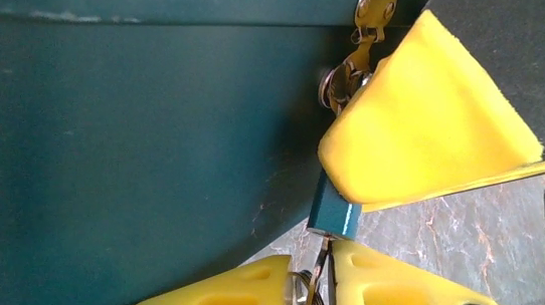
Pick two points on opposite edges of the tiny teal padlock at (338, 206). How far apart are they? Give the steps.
Physical size ≈ 1.1 cm
Endpoints: (313, 200), (361, 212)
Apparent size = √((361 - 313)² + (212 - 200)²) = 49 px
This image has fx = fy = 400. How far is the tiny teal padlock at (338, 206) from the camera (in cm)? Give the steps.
Distance = focal length · physical size / apparent size = 400 · 1.1 / 49 = 9.0 cm
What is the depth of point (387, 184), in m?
0.077
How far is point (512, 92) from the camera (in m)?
0.072
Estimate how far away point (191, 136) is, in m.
0.062
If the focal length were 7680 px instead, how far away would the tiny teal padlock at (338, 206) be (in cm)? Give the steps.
Distance = focal length · physical size / apparent size = 7680 · 1.1 / 49 = 172.4 cm
